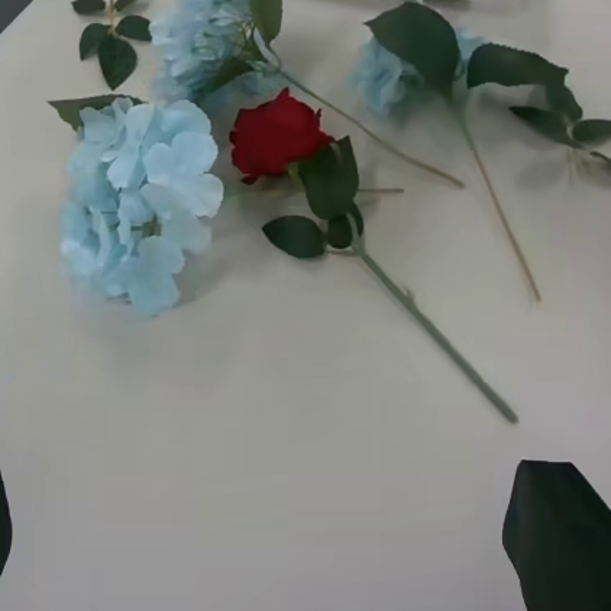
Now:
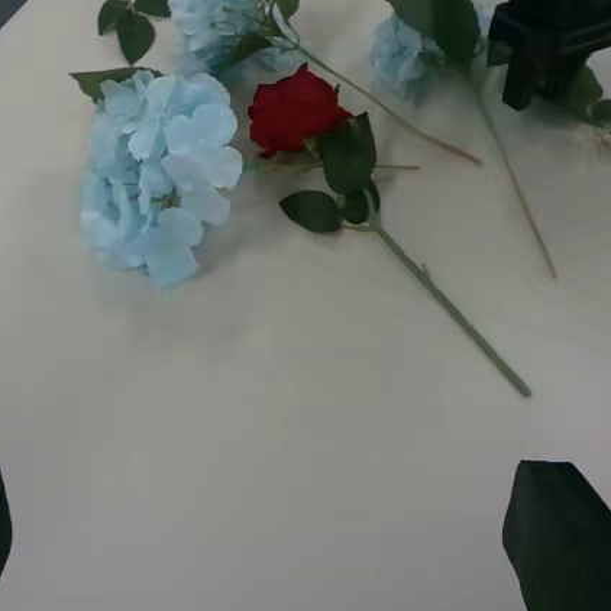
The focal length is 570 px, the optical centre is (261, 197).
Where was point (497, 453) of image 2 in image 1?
[484, 482]
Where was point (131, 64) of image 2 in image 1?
[111, 90]
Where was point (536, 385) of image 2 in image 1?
[523, 410]
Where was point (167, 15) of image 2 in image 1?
[148, 39]
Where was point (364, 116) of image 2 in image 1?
[346, 140]
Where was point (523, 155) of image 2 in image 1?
[505, 177]
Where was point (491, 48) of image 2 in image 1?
[471, 70]
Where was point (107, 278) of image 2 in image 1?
[88, 308]
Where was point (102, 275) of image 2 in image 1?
[82, 305]
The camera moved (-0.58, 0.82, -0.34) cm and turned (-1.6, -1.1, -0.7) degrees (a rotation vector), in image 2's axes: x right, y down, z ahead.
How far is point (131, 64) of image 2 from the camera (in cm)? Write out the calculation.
In image 1: (111, 90)
Lens distortion: small
Without the rotation = (111, 90) rotated by (1.6, 1.1, 0.7) degrees = (123, 72)
Disparity in x = 123 - 131 = -8 px, too small to triangulate
Depth by eye ≈ 58.3 cm
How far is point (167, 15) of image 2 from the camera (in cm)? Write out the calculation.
In image 1: (148, 39)
Lens distortion: small
Without the rotation = (148, 39) rotated by (1.6, 1.1, 0.7) degrees = (160, 21)
Disparity in x = 160 - 167 = -7 px, too small to triangulate
Depth by eye ≈ 62.5 cm
